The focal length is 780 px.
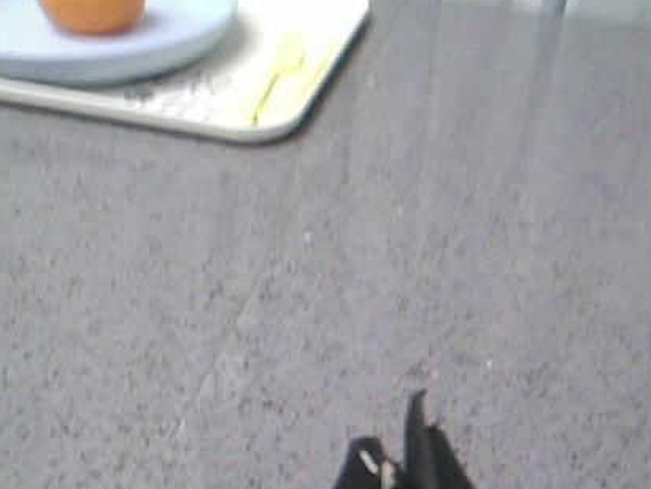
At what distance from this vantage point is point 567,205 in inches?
17.35

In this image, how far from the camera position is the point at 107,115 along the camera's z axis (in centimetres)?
49.6

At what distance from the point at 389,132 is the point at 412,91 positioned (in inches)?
2.72

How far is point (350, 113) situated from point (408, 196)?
0.106 m

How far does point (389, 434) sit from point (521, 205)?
0.191 meters

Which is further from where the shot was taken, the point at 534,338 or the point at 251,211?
the point at 251,211

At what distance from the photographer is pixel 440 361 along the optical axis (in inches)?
13.08

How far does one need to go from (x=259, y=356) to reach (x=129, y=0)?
13.39 inches

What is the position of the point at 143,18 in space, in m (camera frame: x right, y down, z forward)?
(-0.139, -0.174, 0.629)

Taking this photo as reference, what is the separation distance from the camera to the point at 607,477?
11.10 inches

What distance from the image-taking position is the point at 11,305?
14.02 inches

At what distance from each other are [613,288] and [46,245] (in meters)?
0.278

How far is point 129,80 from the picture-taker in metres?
0.543

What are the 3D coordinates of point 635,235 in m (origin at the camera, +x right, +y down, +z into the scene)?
(0.169, -0.005, 0.417)

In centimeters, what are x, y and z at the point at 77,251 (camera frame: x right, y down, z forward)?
(-11.9, 0.4, 38.8)

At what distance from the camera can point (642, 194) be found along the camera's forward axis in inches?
17.86

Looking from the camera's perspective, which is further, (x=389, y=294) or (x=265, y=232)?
(x=265, y=232)

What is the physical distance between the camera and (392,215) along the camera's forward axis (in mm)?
425

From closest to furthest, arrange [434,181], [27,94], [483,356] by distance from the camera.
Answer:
[483,356]
[434,181]
[27,94]

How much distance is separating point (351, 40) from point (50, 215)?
30.8 cm

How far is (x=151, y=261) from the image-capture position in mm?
384

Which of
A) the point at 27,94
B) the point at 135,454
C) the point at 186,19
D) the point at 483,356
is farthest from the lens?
the point at 186,19

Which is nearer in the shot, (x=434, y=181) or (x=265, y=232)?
(x=265, y=232)
